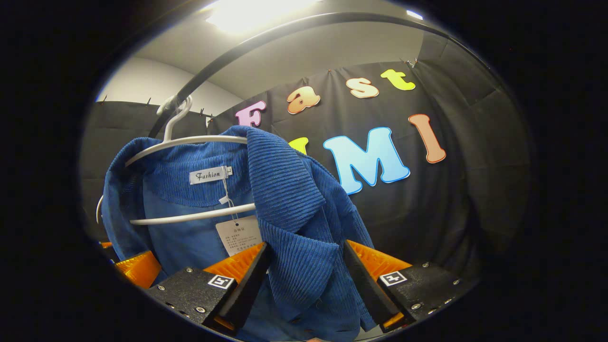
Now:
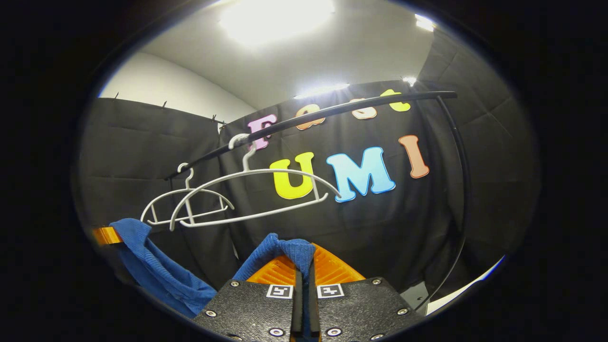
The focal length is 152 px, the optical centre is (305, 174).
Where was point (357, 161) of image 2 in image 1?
[361, 144]
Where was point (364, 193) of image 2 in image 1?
[372, 182]
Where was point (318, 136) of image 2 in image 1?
[312, 119]
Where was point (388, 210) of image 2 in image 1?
[403, 203]
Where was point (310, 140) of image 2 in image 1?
[304, 124]
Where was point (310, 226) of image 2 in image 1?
hidden
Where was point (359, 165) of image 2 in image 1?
[364, 149]
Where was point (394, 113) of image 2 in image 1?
[399, 92]
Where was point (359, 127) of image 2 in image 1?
[360, 106]
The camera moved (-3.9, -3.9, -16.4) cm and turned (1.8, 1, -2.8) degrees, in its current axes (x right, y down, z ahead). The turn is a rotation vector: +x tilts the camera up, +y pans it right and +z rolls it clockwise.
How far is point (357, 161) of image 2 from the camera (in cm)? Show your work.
In image 1: (361, 144)
Lens distortion: too large to triangulate
Estimated depth: about 86.4 cm
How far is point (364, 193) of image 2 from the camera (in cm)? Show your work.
In image 1: (372, 182)
Lens distortion: small
With the camera's turn undone = (372, 182) rotated by (-1.8, -1, 2.8) degrees = (368, 190)
Parallax in x = 368 - 364 = 4 px, too small to triangulate
Estimated depth: about 79.5 cm
